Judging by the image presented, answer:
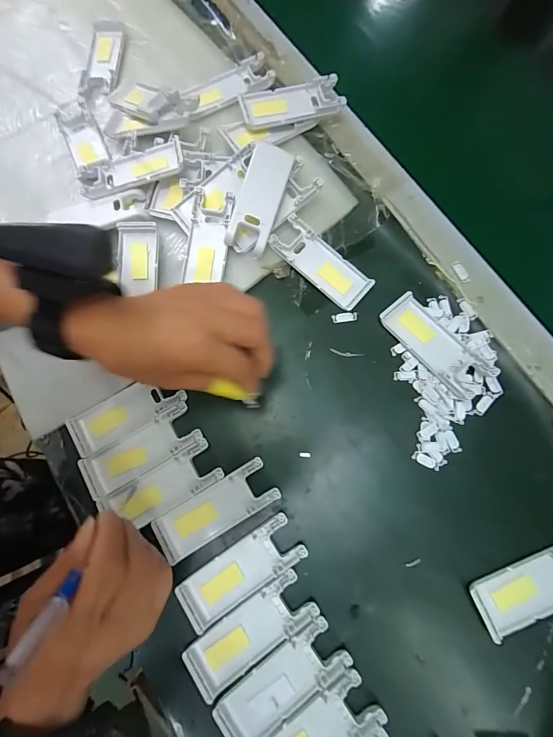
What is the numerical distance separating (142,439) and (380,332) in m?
0.241

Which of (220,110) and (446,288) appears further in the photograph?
(220,110)

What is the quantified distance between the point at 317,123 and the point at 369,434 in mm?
325

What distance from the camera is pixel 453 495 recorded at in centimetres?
29.4

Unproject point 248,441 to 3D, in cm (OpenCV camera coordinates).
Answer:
(-2.5, 6.7, 31.4)

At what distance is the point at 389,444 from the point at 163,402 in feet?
0.682

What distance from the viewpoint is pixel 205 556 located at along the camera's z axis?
0.288 m

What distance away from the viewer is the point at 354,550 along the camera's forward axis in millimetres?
288

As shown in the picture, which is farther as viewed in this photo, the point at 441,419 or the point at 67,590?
the point at 441,419

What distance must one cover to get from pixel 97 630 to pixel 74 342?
175 millimetres

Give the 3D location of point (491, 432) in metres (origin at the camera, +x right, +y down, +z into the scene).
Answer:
(0.189, 0.056, 0.301)

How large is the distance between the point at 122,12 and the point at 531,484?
0.670m

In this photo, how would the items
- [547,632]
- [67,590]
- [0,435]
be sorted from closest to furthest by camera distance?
1. [67,590]
2. [547,632]
3. [0,435]

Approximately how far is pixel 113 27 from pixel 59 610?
582 mm

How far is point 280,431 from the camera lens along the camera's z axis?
0.316 m

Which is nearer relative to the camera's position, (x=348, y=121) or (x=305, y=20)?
(x=348, y=121)

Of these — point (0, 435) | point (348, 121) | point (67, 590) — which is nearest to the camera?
point (67, 590)

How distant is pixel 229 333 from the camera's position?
23.5 cm

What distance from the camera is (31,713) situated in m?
0.209

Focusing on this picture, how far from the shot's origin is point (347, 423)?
0.313 metres

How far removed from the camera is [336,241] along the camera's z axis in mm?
347

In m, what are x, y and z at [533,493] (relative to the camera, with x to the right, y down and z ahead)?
(0.216, 0.104, 0.288)

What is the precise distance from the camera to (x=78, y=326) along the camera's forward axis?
22.6cm
